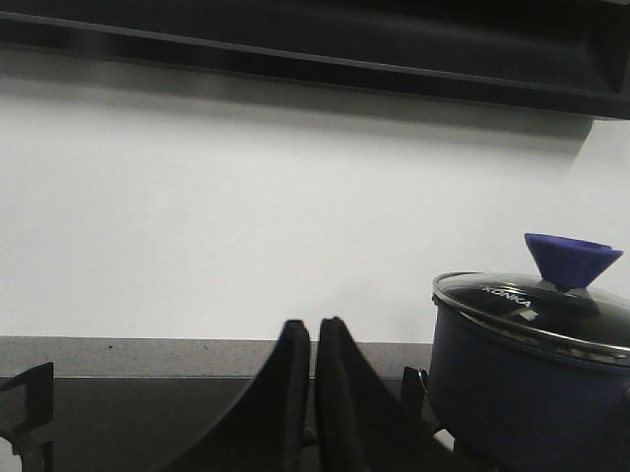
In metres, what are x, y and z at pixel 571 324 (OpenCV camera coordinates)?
(0.146, 0.062, 0.279)

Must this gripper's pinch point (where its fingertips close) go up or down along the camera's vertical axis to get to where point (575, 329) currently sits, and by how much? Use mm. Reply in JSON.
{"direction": "down", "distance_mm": 30}

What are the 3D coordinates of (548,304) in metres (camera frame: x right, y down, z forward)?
(0.144, 0.054, 0.303)

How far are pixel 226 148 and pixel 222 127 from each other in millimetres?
24

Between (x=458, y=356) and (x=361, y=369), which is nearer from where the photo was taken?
(x=361, y=369)

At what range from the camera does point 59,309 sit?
0.540m

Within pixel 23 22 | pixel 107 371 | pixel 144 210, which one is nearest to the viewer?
pixel 23 22

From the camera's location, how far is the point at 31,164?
504 millimetres

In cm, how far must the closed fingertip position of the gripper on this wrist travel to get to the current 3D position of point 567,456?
23.2

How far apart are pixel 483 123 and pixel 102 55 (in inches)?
16.53

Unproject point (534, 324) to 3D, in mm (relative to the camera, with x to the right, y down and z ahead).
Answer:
(124, 62, 279)

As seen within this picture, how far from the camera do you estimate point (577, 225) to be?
0.629 m

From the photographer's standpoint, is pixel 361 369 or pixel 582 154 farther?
pixel 582 154

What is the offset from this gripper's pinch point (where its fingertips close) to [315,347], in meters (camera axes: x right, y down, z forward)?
(0.000, 0.103, 0.388)

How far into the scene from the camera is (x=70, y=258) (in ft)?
1.739

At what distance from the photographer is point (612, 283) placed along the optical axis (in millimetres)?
654

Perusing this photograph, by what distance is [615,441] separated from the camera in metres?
0.266

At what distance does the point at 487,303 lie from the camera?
12.25 inches

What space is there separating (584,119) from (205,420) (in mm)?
551

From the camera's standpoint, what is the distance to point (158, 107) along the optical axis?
0.516 meters

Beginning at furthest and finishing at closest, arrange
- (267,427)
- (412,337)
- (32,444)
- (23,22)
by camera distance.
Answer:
1. (412,337)
2. (23,22)
3. (32,444)
4. (267,427)

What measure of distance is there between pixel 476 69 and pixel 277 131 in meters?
0.225

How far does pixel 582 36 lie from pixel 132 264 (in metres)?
0.566

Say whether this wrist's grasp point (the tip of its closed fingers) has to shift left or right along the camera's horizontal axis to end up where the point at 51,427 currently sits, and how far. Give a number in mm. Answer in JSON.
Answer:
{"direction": "left", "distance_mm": 214}

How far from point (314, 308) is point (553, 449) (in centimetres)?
34.6

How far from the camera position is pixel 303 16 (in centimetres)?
48.6

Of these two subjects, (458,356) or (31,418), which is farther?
(31,418)
